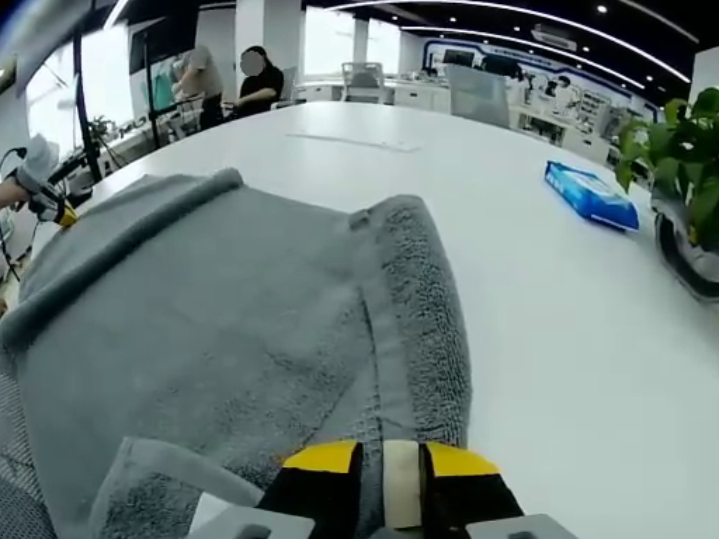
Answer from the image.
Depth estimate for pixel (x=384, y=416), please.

4.7 inches

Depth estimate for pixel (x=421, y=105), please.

86.1 inches

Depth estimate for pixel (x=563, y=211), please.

12.6 inches

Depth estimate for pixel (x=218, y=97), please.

69.4 inches

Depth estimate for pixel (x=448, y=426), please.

4.2 inches

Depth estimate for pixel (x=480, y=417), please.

4.7 inches

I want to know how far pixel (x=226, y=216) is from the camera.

10.9 inches

